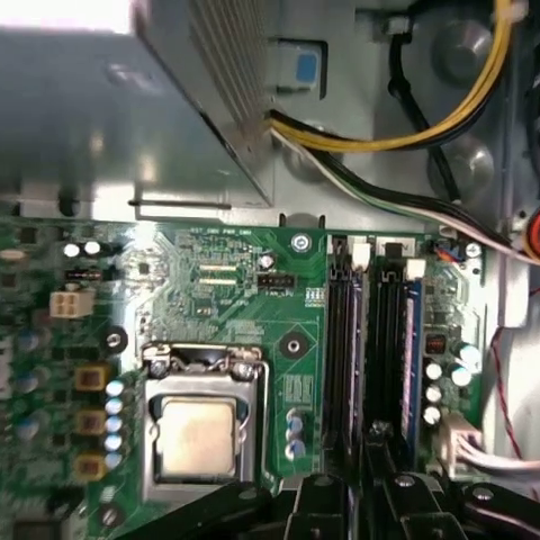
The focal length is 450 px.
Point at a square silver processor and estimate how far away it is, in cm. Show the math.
Pixel: (197, 426)
Edges: (196, 397), (196, 478)
Size in the image = 478 - 397 = 81 px
Real size: about 3.4 cm
Distance = focal length * real size / size in the image = 450 * 3.4 / 81 = 18.9 cm
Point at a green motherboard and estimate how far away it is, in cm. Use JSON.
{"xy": [152, 360], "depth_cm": 18.3}
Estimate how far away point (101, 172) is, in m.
0.13
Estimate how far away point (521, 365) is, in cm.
20.7
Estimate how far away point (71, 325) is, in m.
0.18
